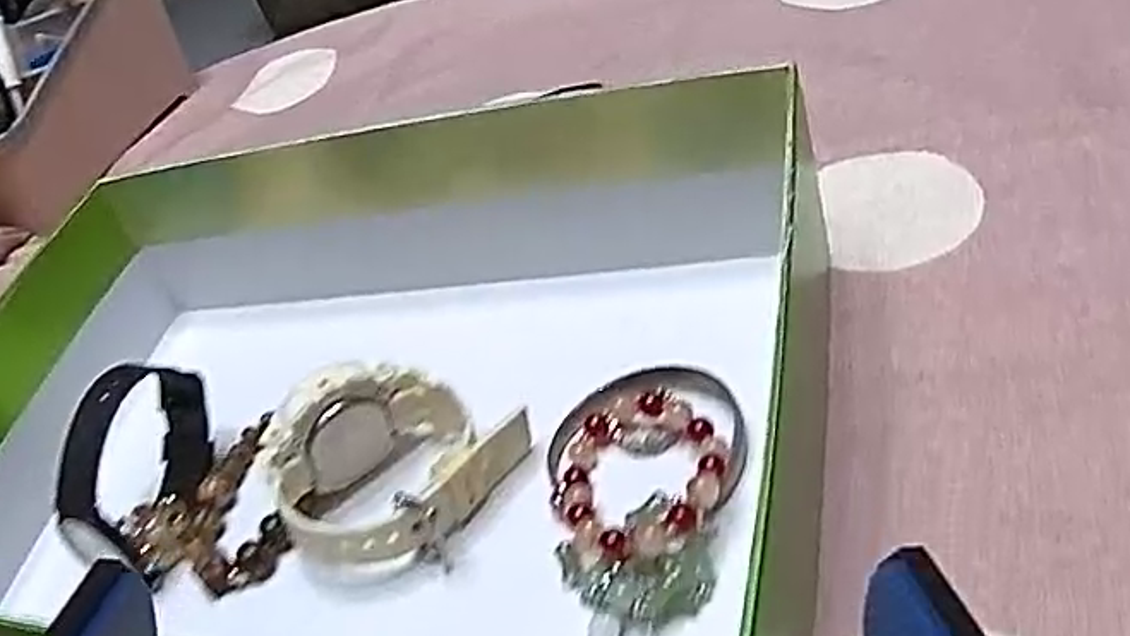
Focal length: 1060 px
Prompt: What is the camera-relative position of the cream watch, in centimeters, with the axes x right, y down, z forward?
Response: -5.1, 4.0, 31.0

